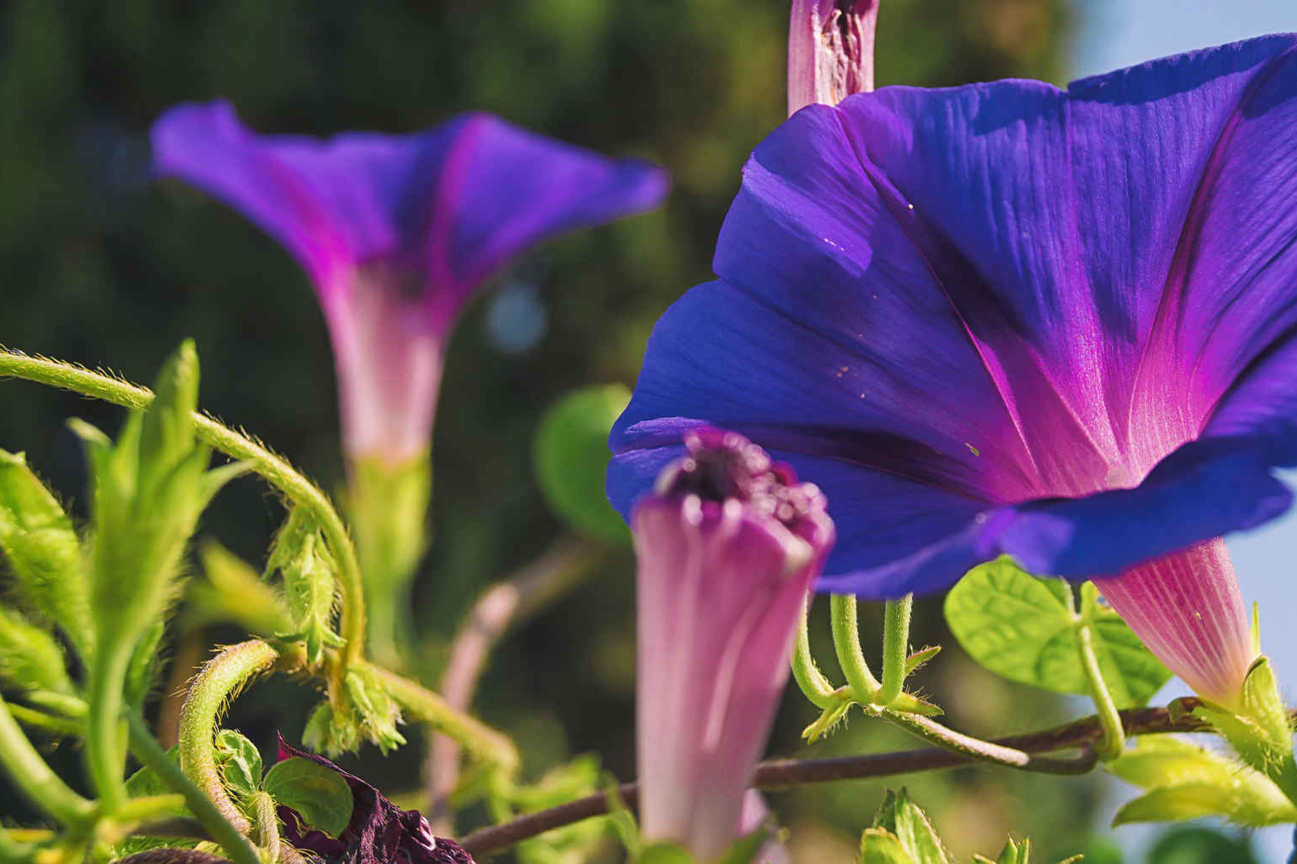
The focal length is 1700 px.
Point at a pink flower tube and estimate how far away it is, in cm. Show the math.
Pixel: (718, 628)
Edge pixels: (685, 847), (741, 436)
Size in pixels = √((741 − 685)² + (847 − 436)²) = 415 px
Actual size ≈ 2.7 cm
Depth = focal length × actual size ÷ size in pixels = 1700 × 2.7 ÷ 415 = 11.1 cm
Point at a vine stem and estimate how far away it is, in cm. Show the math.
Pixel: (839, 767)
Edge pixels: (467, 838), (1204, 721)
Size in pixels = √((1204 − 467)² + (838 − 721)²) = 746 px
Actual size ≈ 6.7 cm
Depth = focal length × actual size ÷ size in pixels = 1700 × 6.7 ÷ 746 = 15.3 cm
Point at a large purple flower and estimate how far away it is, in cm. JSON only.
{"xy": [1078, 316], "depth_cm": 14.6}
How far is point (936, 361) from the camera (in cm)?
14.8
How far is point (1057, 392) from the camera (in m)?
0.15
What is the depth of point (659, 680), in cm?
11.1
